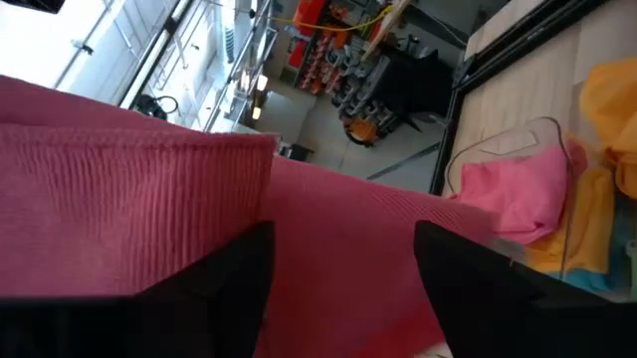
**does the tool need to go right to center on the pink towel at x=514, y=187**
yep

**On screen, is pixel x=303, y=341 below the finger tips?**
yep

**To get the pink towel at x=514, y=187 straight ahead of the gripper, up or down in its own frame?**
down

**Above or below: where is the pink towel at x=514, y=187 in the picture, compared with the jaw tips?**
above

